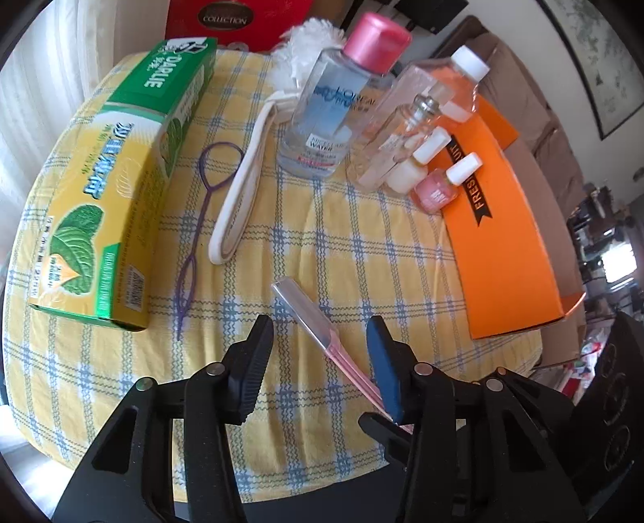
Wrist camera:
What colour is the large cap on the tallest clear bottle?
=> Pink
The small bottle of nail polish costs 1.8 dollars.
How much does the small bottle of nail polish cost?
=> The small bottle of nail polish costs 1.8 dollars.
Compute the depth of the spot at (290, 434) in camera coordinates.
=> 109 millimetres
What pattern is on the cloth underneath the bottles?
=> Checked lines
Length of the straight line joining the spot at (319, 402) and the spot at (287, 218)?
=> 112 millimetres
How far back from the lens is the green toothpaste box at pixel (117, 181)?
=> 79 millimetres
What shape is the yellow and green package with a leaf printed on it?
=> A long rectangular box
